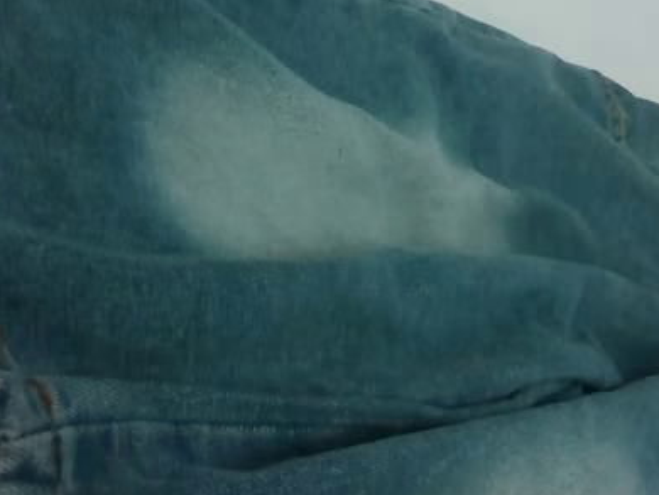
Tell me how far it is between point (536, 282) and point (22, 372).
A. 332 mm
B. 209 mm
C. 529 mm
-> B
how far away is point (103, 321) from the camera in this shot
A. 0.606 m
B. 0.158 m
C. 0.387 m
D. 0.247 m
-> D
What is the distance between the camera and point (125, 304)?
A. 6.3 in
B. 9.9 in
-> B
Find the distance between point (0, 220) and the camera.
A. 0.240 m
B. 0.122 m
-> A
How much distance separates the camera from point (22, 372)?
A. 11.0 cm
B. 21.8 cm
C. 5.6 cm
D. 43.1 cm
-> B
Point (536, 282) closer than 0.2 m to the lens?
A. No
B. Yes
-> A
